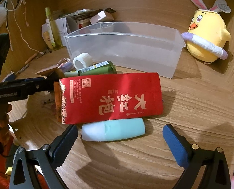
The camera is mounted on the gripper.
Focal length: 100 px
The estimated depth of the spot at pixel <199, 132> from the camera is 0.098 meters.
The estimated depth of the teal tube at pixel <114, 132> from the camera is 0.103 meters.
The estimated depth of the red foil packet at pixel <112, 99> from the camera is 0.112 meters.
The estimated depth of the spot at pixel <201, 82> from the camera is 0.163 meters.
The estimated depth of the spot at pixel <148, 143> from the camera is 0.102 meters.
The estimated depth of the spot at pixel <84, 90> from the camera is 0.108 meters.
